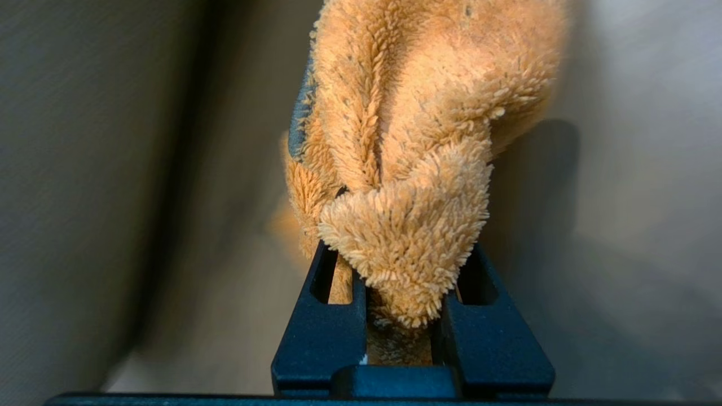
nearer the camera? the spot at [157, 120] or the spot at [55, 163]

The spot at [55, 163] is closer.

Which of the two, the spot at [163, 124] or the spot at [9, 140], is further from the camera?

It's the spot at [163, 124].

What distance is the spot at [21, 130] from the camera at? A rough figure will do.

That's 17 centimeters.

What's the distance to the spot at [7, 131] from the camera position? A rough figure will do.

It's about 16 centimeters away.

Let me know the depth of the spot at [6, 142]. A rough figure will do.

16 centimeters.

